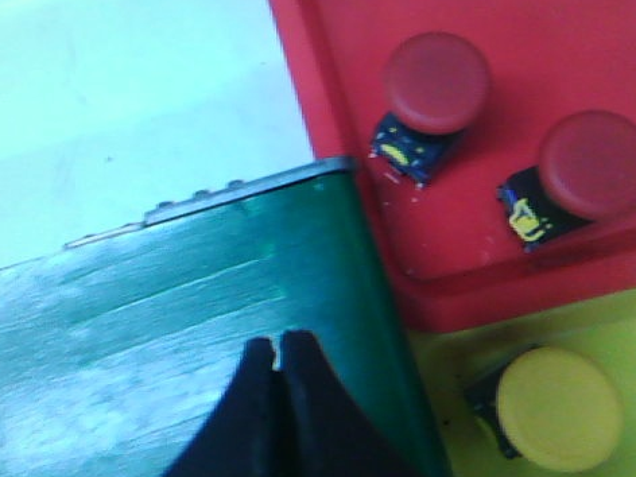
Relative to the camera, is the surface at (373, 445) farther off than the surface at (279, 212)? no
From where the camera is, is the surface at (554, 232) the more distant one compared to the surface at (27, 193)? no
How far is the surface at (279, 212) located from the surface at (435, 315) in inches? 3.1 in
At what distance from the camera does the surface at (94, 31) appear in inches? 12.9 in
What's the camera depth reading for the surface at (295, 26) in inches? 11.5 in
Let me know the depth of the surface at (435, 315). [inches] 10.5 in
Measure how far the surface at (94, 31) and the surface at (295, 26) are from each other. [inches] 4.4 in
